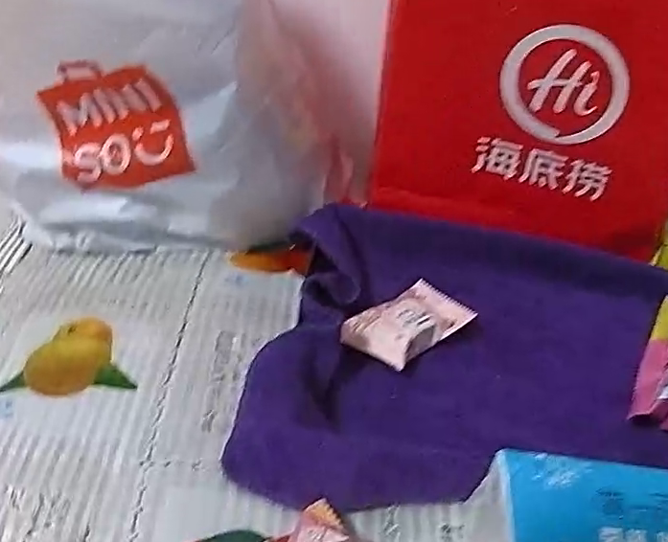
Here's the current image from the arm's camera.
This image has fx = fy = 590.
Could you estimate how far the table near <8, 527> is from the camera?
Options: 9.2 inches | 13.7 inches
9.2 inches
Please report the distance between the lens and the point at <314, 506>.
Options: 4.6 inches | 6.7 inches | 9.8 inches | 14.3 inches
9.8 inches
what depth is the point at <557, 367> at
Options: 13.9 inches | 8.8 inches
13.9 inches
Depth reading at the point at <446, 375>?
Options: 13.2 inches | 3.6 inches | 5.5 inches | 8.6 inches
13.2 inches
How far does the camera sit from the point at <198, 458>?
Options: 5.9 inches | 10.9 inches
10.9 inches
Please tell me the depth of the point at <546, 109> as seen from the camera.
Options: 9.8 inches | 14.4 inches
14.4 inches
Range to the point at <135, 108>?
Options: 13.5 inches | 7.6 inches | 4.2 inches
13.5 inches
